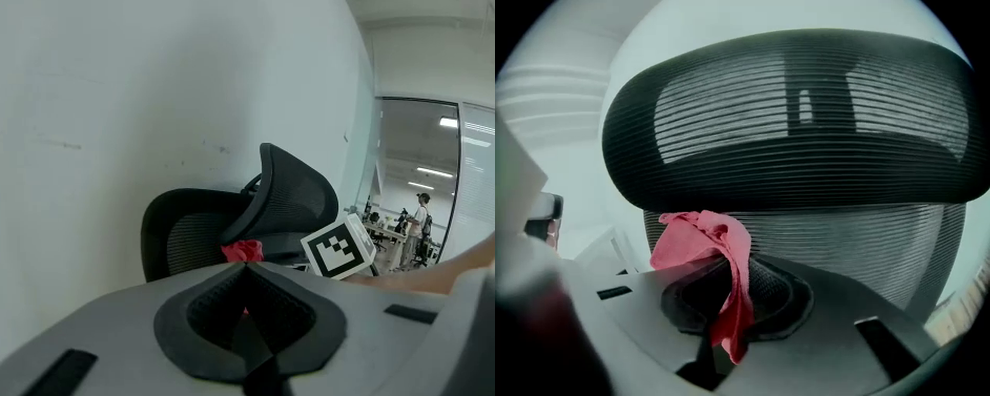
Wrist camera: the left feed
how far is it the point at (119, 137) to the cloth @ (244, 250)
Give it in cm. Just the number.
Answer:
27.2
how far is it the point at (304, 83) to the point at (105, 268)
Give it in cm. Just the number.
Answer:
73.8
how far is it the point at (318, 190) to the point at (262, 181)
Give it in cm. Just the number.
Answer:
25.3
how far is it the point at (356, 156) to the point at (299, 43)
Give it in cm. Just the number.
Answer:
89.9
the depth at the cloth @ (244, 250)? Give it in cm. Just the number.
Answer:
25.3
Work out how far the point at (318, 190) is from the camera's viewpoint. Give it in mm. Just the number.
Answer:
389
